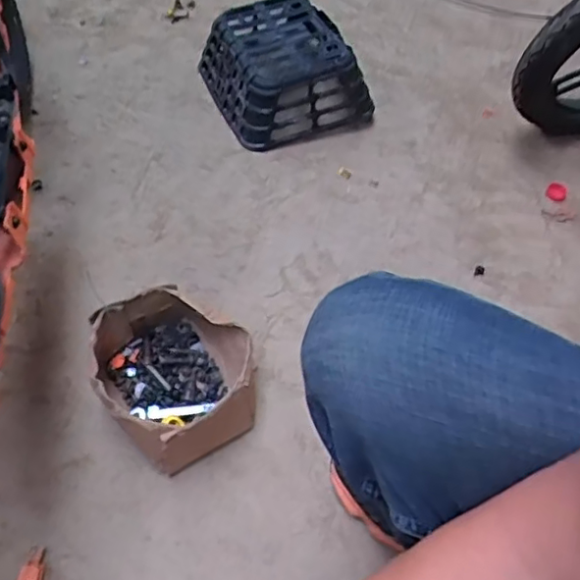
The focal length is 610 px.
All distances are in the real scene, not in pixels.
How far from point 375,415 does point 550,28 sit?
0.771 meters

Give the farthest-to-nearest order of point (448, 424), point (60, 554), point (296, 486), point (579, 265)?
point (579, 265) > point (296, 486) > point (60, 554) > point (448, 424)

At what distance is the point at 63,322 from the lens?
0.842m

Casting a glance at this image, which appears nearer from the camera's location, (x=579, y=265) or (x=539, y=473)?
(x=539, y=473)

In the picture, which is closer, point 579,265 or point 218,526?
point 218,526

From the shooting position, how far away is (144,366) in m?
0.781

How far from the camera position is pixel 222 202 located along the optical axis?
100.1cm

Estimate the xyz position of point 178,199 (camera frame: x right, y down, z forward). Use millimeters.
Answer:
(-187, -151, 998)

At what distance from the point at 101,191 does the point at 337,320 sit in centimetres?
75.4

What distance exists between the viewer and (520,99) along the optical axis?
1040mm

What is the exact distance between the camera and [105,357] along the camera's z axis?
80.5 centimetres

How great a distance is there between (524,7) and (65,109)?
1.102m

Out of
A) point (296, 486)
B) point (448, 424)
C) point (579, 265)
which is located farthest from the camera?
point (579, 265)

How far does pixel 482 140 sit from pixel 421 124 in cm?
11.9

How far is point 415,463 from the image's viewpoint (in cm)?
33.6

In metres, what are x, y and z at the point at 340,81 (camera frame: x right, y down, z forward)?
(0.089, -0.373, 1.079)

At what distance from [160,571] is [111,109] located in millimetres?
813

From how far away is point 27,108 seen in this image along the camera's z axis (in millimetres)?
1117

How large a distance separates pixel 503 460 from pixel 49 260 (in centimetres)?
74.1

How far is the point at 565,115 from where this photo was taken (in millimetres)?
1092

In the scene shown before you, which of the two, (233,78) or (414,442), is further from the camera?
(233,78)

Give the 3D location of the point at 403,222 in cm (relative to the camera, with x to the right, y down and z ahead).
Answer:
(18.1, -11.0, 98.7)

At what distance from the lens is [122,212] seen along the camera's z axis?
3.184 ft
